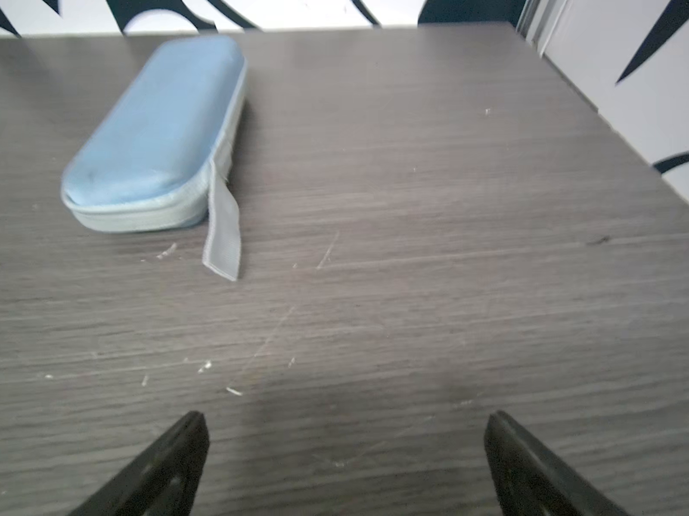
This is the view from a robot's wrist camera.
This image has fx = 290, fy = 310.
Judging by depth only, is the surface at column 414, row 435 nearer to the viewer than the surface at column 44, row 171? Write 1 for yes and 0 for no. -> 1
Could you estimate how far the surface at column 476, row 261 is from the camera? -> Around 0.16m
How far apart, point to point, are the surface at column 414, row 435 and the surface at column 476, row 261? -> Around 0.09m
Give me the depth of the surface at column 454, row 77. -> Around 0.29m
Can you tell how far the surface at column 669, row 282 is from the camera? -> Around 0.16m
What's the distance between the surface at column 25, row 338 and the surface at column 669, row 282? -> Around 0.33m
